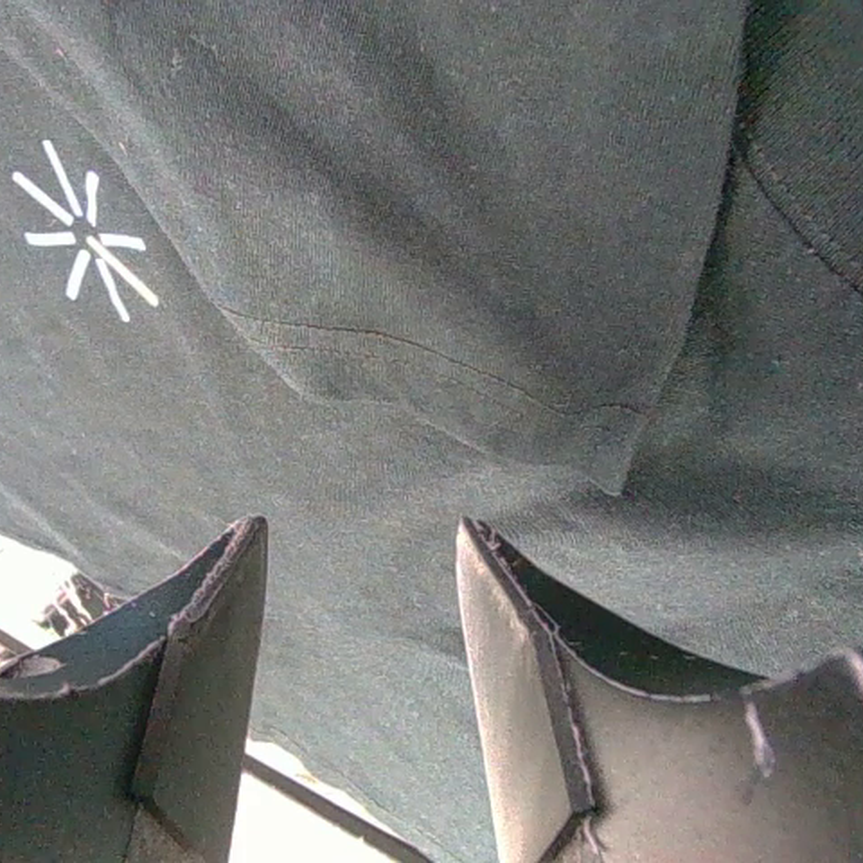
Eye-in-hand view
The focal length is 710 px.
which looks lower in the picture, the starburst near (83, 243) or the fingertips The fingertips are lower in the picture.
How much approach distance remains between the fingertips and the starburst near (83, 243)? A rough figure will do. 9 centimetres or so.
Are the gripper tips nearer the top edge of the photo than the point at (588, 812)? Yes.
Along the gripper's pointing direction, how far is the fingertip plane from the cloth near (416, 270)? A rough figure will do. Looks like 3 centimetres.
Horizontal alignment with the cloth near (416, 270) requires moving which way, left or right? Right!
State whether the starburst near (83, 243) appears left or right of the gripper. From what I can see, left.
